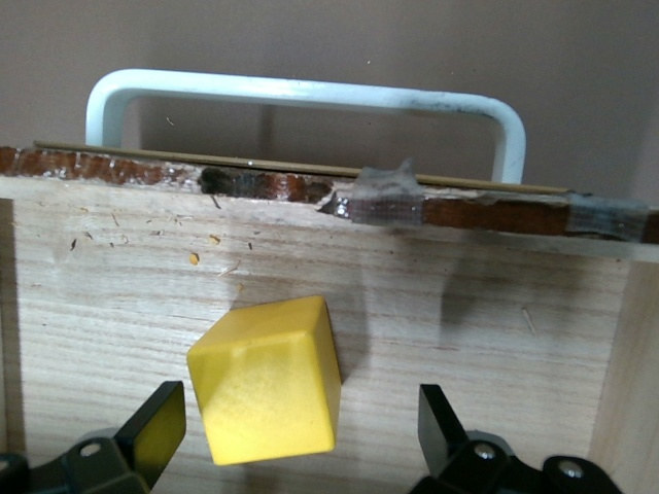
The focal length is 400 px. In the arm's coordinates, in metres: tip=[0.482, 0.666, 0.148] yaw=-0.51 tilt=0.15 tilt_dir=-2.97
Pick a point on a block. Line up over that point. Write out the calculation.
Block: pixel (267, 382)
Spot straight below the gripper: (305, 393)
Offset right in the image ≈ -0.011 m
Offset up in the image ≈ 0.014 m
Image right, in the arm's axes = (cos(yaw), sin(yaw)) = (cos(-0.51), sin(-0.51)) = (0.873, -0.488)
Image up, in the arm's axes = (-sin(yaw), cos(yaw)) = (0.488, 0.873)
Move = offset right × image right + offset up × image up = -0.011 × (0.873, -0.488) + 0.014 × (0.488, 0.873) = (-0.003, 0.018) m
Goal = tip + move = (0.482, 0.666) + (-0.003, 0.018) = (0.479, 0.684) m
Length of the move = √((-0.003)² + 0.018²) = 0.018 m
Already lined up (within 0.02 m)? 0.018 < 0.02, so yes
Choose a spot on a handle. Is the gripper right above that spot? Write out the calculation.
Handle: pixel (299, 91)
Spot straight below the gripper: (305, 393)
Offset right in the image ≈ 0.000 m
Offset up in the image ≈ 0.119 m
Image right, in the arm's axes = (cos(yaw), sin(yaw)) = (cos(-0.51), sin(-0.51)) = (0.873, -0.488)
Image up, in the arm's axes = (-sin(yaw), cos(yaw)) = (0.488, 0.873)
Move = offset right × image right + offset up × image up = 0.000 × (0.873, -0.488) + 0.119 × (0.488, 0.873) = (0.058, 0.104) m
Goal = tip + move = (0.482, 0.666) + (0.058, 0.104) = (0.540, 0.770) m
Length of the move = √(0.058² + 0.104²) = 0.119 m
Lined up (within 0.02 m)? 0.119 ≥ 0.02, so no
